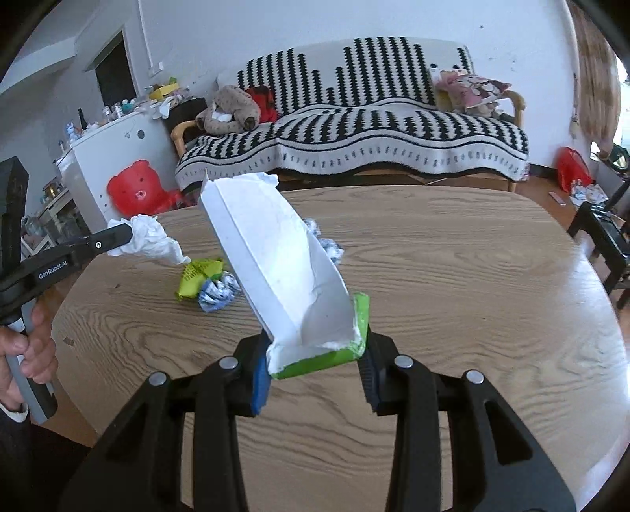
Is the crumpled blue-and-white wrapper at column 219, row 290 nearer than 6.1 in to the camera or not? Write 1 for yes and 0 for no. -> 0
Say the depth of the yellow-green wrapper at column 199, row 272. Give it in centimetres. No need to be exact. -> 28
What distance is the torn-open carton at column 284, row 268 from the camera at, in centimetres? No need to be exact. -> 11
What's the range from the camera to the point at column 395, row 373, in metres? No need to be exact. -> 0.07
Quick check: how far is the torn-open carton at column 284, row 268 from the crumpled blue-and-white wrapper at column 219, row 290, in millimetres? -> 200
